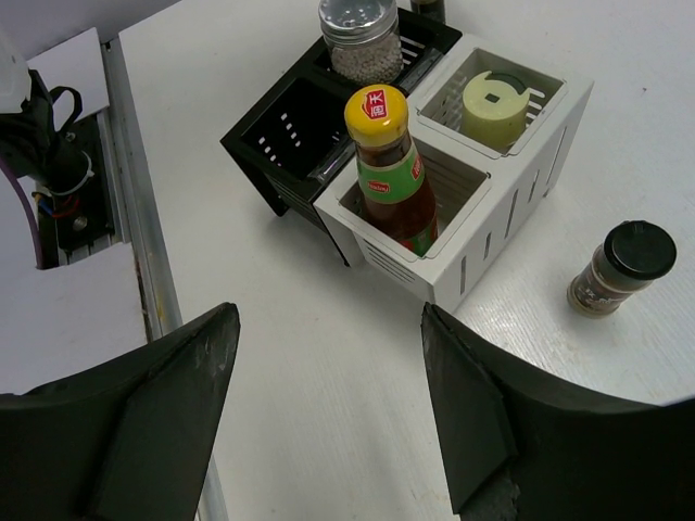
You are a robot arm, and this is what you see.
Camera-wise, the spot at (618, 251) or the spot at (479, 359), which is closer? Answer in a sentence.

The spot at (479, 359) is closest.

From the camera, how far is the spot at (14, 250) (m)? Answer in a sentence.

It's about 0.532 m away.

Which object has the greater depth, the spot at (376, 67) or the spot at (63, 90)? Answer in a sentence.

It's the spot at (63, 90).

